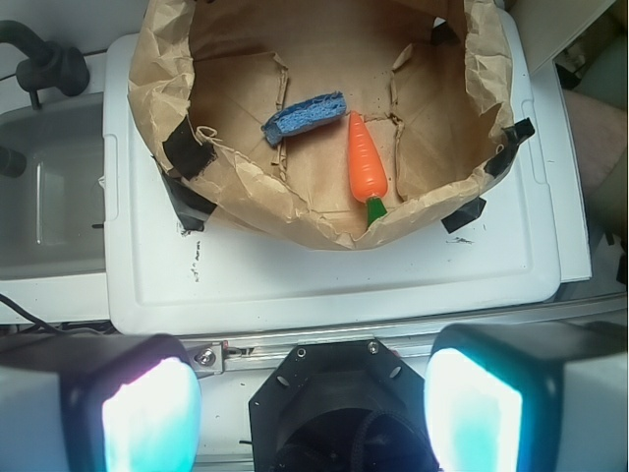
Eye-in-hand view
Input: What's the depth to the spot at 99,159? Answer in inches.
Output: Looks like 12.6 inches.
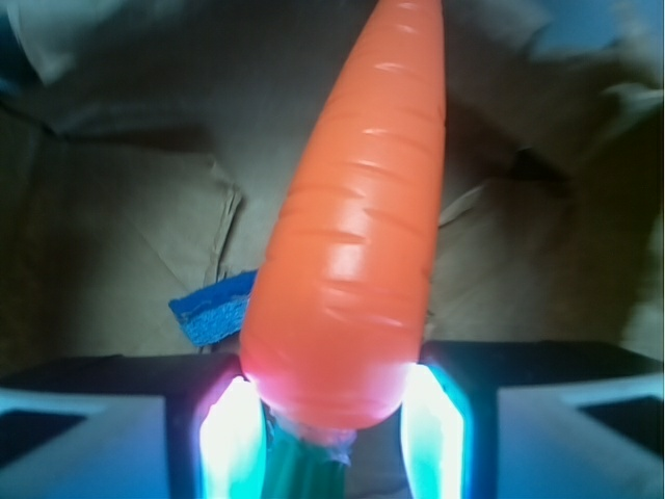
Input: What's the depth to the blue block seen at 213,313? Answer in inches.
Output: Looks like 5.5 inches.
